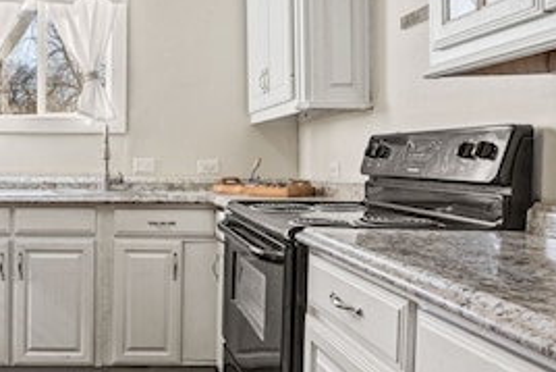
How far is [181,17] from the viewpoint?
385 cm

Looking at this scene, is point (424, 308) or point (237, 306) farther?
point (237, 306)

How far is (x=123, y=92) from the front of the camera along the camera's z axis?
3.77 meters

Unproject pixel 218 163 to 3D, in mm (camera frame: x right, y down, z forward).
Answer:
(-346, -131, 3909)

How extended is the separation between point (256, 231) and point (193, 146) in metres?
1.81

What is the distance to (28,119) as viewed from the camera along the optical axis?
365cm

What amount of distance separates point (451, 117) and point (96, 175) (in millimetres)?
2090

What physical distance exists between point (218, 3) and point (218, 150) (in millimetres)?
838

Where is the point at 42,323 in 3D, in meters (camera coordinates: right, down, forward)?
(-1.10, 0.64, 3.08)

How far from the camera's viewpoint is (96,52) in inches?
147

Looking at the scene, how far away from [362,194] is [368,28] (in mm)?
692

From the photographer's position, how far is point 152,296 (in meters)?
3.22

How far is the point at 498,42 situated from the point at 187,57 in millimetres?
2512

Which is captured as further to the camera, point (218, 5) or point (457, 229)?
point (218, 5)

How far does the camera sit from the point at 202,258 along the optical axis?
327 centimetres

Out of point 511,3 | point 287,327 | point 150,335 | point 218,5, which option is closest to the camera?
point 511,3

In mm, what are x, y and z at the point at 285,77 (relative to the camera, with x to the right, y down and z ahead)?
(18, -477, 3089)

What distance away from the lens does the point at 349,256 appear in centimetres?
149

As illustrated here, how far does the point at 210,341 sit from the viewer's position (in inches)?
129

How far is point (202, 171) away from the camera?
3.89 meters

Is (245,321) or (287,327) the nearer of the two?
(287,327)

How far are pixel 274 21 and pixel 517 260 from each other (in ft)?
6.90

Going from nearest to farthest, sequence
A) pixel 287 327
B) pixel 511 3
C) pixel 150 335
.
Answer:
pixel 511 3, pixel 287 327, pixel 150 335
